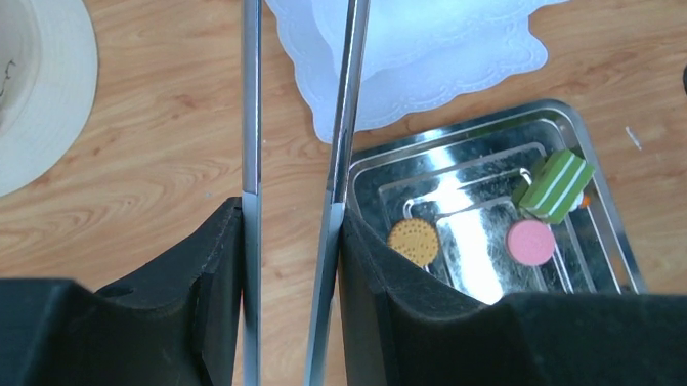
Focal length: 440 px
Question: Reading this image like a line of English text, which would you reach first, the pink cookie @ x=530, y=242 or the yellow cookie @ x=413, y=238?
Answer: The yellow cookie

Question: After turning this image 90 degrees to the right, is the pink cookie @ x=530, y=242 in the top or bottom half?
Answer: Bottom

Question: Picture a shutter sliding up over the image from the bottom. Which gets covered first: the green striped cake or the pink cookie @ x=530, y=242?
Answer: The pink cookie

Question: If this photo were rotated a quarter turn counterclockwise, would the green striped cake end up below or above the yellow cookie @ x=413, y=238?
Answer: Above

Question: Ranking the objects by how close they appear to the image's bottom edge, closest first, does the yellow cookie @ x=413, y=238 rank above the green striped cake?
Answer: Yes

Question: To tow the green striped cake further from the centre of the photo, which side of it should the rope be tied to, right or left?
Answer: Right

